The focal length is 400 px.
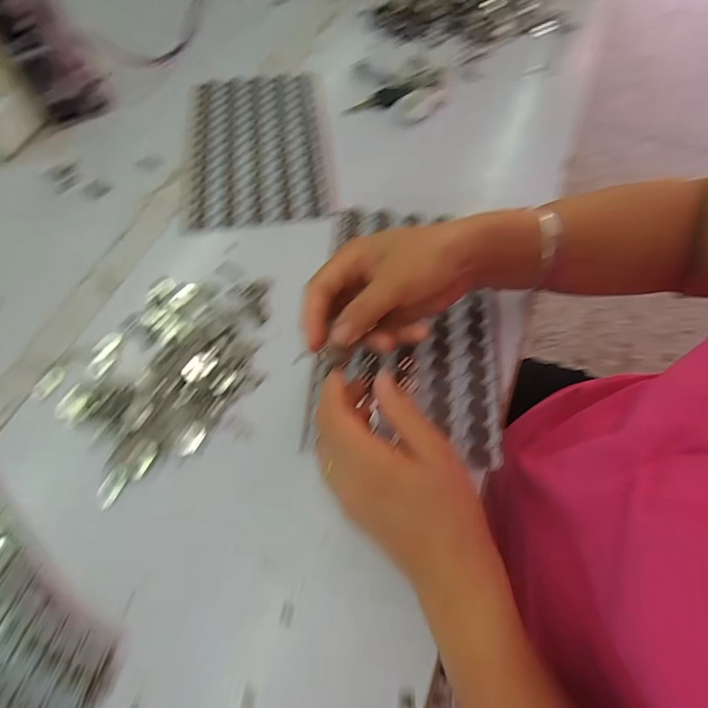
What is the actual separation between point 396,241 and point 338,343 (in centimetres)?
7.8

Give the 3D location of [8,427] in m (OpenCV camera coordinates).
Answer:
(-0.276, 0.058, 0.317)

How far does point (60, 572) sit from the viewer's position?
0.878ft

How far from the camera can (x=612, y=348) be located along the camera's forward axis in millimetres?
1160

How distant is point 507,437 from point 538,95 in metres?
0.425

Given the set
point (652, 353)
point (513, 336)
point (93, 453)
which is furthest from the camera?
point (652, 353)

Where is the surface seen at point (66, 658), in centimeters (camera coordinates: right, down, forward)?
(-17.7, 18.8, 24.5)

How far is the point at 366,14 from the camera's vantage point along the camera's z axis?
565 millimetres

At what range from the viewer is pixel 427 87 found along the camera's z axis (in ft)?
1.572

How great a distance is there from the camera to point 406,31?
21.57 inches

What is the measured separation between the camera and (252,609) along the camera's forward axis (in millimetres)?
265

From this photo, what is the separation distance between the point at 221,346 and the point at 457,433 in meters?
0.213

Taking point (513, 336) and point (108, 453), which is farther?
point (513, 336)

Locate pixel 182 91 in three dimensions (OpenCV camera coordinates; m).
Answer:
(-0.218, -0.335, 0.505)

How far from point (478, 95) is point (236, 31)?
1.279ft

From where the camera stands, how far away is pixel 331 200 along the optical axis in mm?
423

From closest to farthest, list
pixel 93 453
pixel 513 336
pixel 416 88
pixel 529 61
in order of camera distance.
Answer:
1. pixel 93 453
2. pixel 513 336
3. pixel 416 88
4. pixel 529 61

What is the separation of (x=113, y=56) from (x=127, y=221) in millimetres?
242

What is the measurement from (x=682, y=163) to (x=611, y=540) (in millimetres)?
2075

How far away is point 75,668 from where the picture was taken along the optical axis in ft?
0.797

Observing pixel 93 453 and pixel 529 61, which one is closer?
pixel 93 453

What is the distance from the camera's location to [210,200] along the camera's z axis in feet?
1.395

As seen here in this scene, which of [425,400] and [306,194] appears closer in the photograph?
[425,400]
